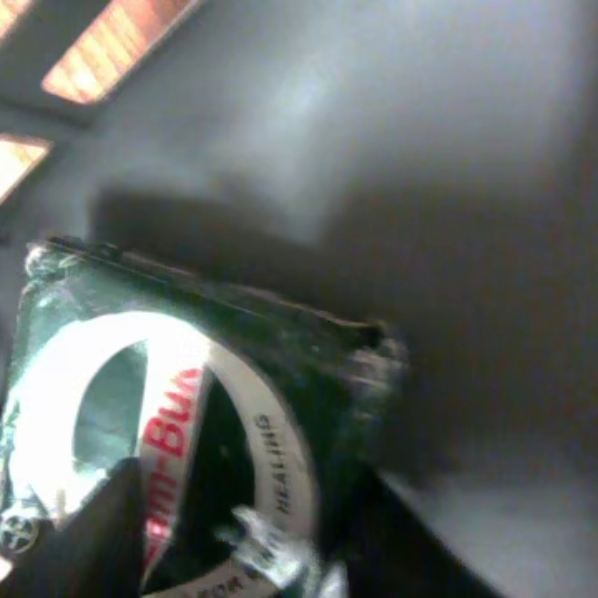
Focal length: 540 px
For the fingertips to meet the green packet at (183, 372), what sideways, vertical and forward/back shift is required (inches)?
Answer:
Left: 0.3 inches, up: 1.1 inches, back: 0.1 inches
